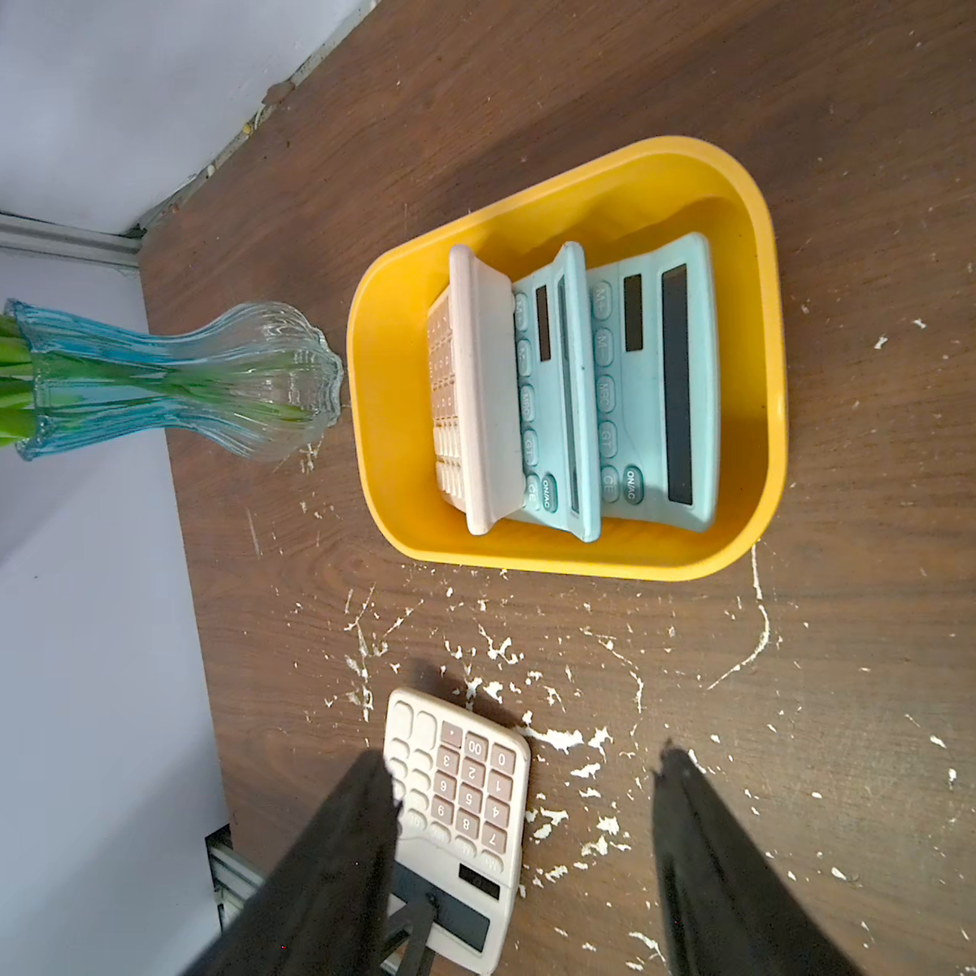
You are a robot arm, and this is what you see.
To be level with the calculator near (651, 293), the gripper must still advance 7.7 in.
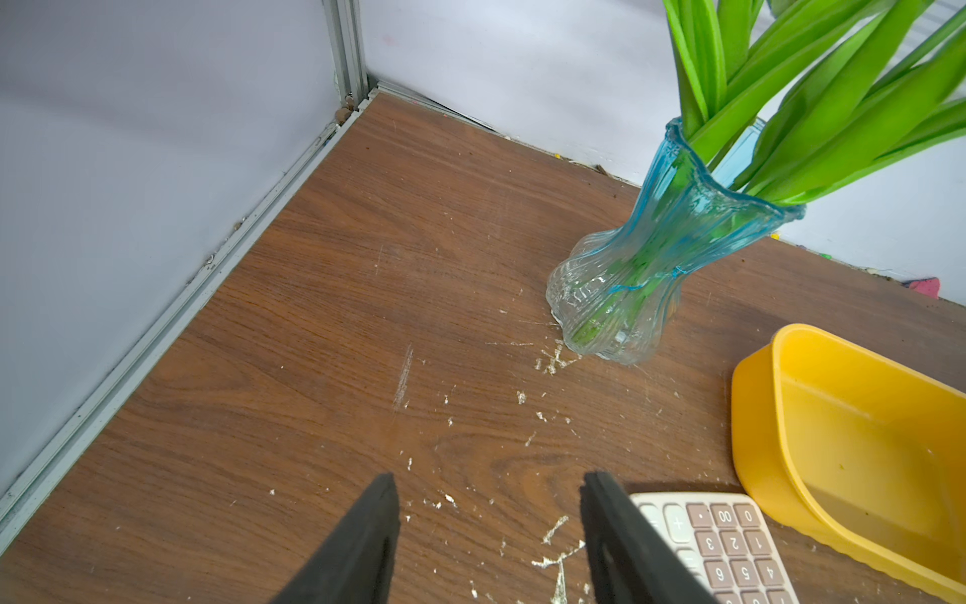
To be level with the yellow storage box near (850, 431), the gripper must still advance 7.1 in.
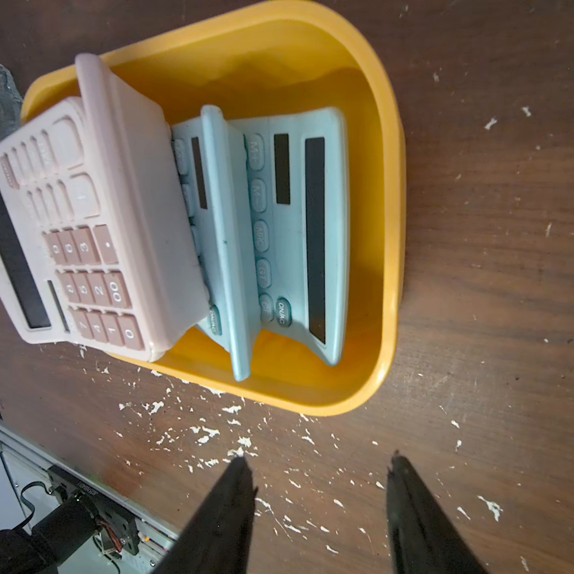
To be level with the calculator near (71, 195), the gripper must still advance 3.5 in.
